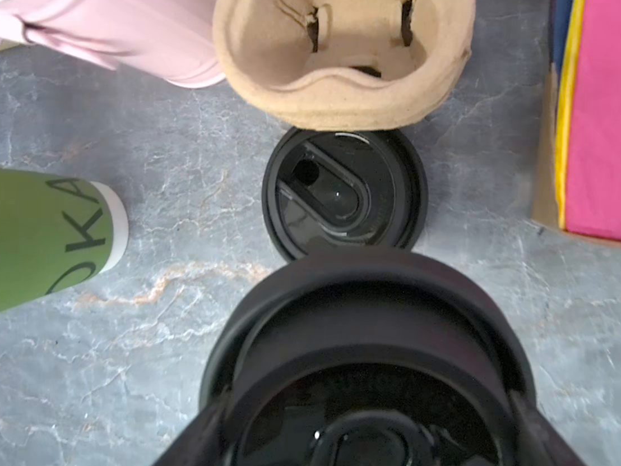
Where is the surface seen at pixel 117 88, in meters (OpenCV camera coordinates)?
(-0.130, -0.094, 0.275)

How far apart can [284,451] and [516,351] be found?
2.25 inches

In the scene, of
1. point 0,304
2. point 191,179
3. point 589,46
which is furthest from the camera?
point 191,179

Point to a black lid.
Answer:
(368, 342)

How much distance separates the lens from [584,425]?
0.599ft

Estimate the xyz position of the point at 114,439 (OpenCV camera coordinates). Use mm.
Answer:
(-136, 136, 303)

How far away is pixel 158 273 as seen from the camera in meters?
0.275

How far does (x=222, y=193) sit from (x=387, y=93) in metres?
0.146

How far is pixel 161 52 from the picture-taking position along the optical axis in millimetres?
198

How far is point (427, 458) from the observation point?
81mm

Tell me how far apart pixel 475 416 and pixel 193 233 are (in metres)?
0.217

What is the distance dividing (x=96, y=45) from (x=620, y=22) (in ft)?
0.719

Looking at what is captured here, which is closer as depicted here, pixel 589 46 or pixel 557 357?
pixel 589 46

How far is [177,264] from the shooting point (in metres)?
0.269

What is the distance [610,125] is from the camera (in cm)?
12.6

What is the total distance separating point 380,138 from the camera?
178 millimetres

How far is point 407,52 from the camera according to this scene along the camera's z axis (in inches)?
6.71

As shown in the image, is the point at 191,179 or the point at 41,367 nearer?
the point at 191,179
